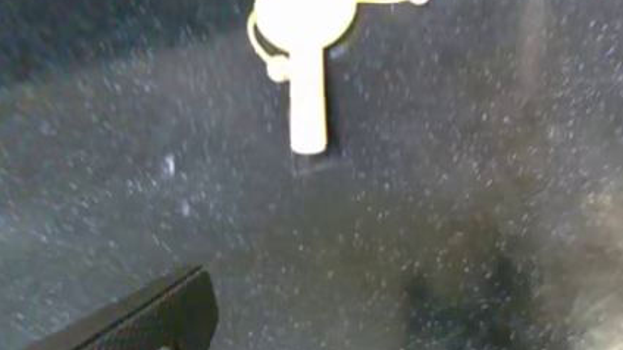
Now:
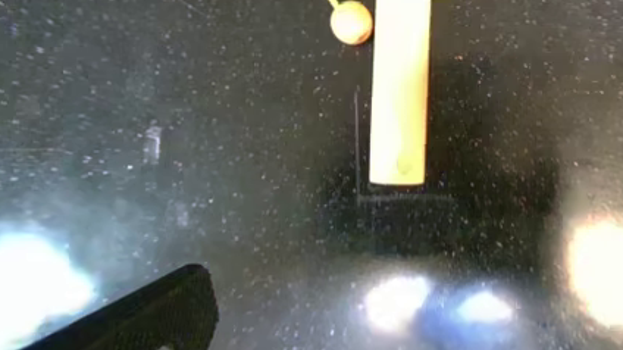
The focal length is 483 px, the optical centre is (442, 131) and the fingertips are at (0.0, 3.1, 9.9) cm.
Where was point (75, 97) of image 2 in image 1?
[124, 148]
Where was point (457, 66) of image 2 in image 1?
[345, 85]
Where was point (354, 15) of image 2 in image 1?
[279, 64]
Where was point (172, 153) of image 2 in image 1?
[180, 169]
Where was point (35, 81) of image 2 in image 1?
[102, 143]
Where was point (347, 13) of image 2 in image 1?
[275, 64]
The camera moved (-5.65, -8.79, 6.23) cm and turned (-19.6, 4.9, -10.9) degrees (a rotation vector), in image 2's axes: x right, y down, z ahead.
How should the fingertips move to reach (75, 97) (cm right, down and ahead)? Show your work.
Same point in image 1: (124, 148)
Lens distortion: small
Without the rotation = (124, 148) rotated by (19.6, -4.9, 10.9) degrees = (54, -102)
Parallax in y = -102 - 97 = -199 px
Pixels from centre = -102 - 131 = -233 px
Depth = (focal length * move down - pixels from centre * move ahead) / parallax = (483 * (-8.79) - (-233) * 6.23) / (-199) = (-4245.57 - (-1451.59)) / (-199) = -2793.98 / (-199) = 14.0 cm
Right of the camera = (x - centre x) * depth / focal length = (75 - 442) * 14.0 / 483 = -10.6 cm
Down from the camera = (y - centre y) * depth / focal length = (97 - 131) * 14.0 / 483 = -1.0 cm
Offset = (right, down, depth) - fingertips = (-10.6, -1.0, 14.0) - (0.0, 3.1, 9.9) = (-10.6, -4.1, 4.1) cm
Between the fingers? no
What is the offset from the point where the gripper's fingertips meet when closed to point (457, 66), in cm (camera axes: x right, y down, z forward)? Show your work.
Same point in image 1: (345, 85)
Lens distortion: small
Without the rotation = (345, 85) rotated by (19.6, -4.9, 10.9) degrees = (317, -122)
Parallax in y = -122 - 66 = -188 px
Pixels from centre = -122 - 131 = -253 px
Depth = (focal length * move down - pixels from centre * move ahead) / parallax = (483 * (-8.79) - (-253) * 6.23) / (-188) = (-4245.57 - (-1576.19)) / (-188) = -2669.38 / (-188) = 14.2 cm
Right of the camera = (x - centre x) * depth / focal length = (457 - 442) * 14.2 / 483 = 0.4 cm
Down from the camera = (y - centre y) * depth / focal length = (66 - 131) * 14.2 / 483 = -1.9 cm
Offset = (right, down, depth) - fingertips = (0.4, -1.9, 14.2) - (0.0, 3.1, 9.9) = (0.4, -5.0, 4.3) cm
Between the fingers? no
